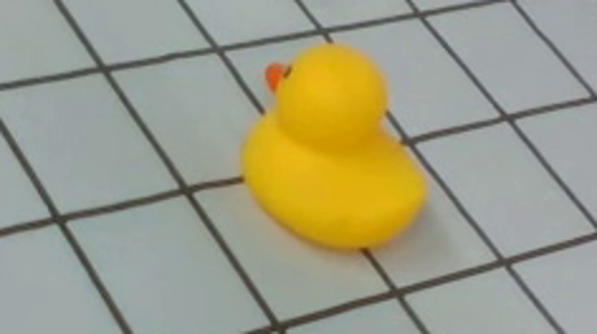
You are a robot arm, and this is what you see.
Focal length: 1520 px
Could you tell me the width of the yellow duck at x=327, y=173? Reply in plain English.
The yellow duck at x=327, y=173: about 3.9 centimeters.
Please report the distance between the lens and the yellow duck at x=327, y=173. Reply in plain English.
About 40.1 centimeters from the camera.
